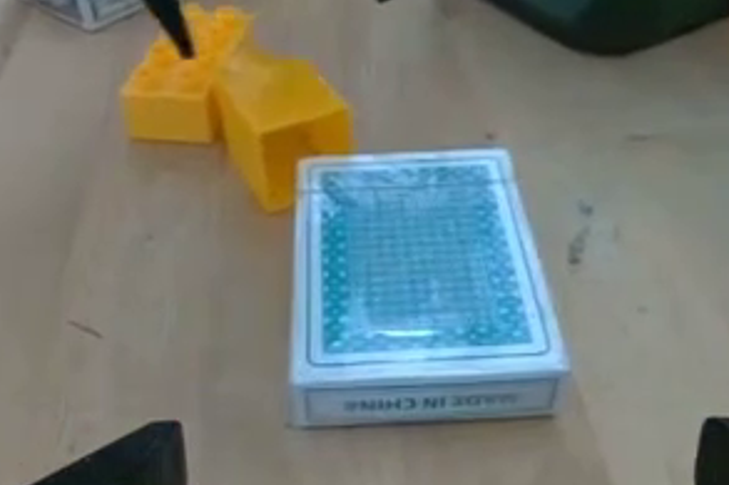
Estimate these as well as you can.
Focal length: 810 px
To be placed on the teal-backed card pack, does the yellow brick at 167,108 have to go down or up in the frame? -> down
In the picture, would the yellow brick at 167,108 be moved right or left to get to the teal-backed card pack? -> right
Is the teal-backed card pack too wide to grasp if the fingers open to 3cm? Write 1 for yes and 0 for no. -> 1
